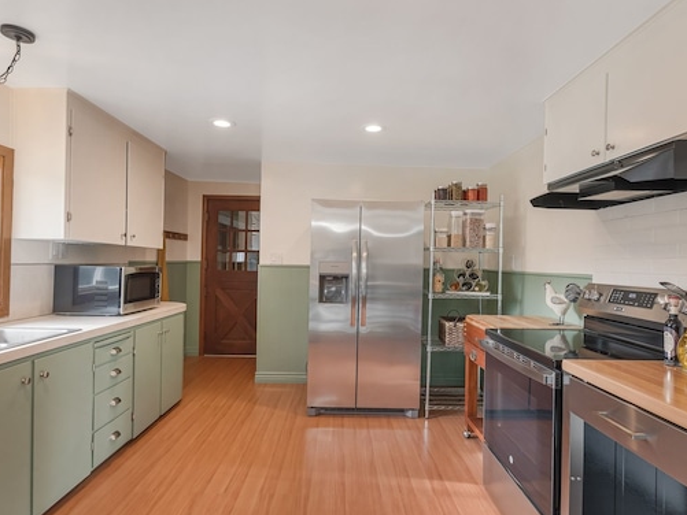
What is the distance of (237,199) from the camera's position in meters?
5.07

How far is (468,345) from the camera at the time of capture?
2810mm

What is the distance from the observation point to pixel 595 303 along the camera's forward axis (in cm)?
208

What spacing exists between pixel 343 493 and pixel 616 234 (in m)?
2.08

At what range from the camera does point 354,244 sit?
3231 millimetres

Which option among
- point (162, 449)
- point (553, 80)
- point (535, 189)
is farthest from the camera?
point (535, 189)

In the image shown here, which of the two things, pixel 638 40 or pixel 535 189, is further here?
pixel 535 189

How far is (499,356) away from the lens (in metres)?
2.01

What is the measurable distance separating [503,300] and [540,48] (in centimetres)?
234

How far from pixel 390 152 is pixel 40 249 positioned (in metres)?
2.73

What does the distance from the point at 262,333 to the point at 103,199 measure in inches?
75.6

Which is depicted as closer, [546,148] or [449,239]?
[546,148]

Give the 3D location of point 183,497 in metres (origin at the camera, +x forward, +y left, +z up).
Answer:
(2.10, 0.85, -1.29)

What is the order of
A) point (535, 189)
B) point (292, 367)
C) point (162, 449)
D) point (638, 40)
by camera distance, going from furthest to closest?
point (292, 367) > point (535, 189) > point (162, 449) > point (638, 40)

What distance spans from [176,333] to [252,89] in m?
2.04

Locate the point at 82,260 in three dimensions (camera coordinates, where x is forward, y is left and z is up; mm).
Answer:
(2989, 1956, -27)

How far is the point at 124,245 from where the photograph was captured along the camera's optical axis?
10.8ft

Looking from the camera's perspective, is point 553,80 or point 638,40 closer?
point 638,40

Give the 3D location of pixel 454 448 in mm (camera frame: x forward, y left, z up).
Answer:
(2709, -770, -1324)

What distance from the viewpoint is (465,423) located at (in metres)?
2.98

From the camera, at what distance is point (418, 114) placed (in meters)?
2.64

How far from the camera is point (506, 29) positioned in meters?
1.67

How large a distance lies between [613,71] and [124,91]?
260 centimetres
